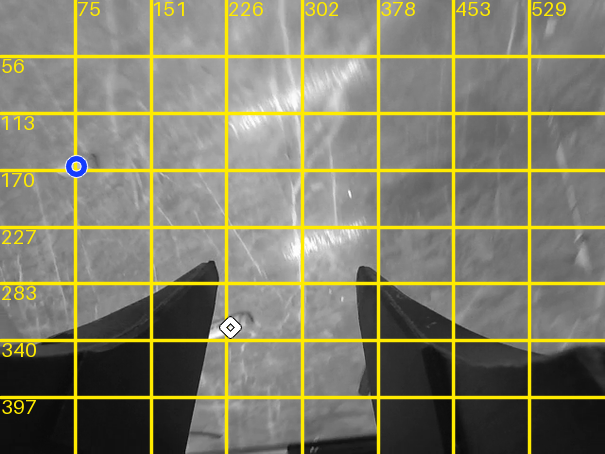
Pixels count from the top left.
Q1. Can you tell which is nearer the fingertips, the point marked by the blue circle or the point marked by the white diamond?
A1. That's the point marked by the white diamond.

